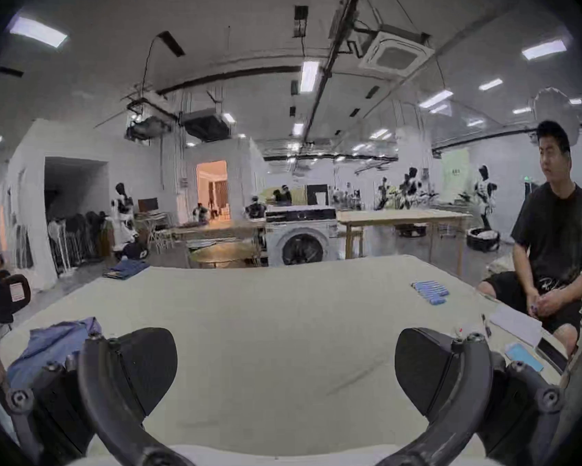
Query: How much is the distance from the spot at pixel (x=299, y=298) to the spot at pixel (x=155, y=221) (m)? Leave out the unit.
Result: 4.84
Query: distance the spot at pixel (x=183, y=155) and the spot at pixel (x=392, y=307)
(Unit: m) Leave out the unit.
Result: 7.06
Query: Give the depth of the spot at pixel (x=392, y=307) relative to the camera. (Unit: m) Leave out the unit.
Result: 0.58
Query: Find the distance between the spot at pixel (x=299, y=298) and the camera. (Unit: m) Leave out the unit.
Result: 0.71
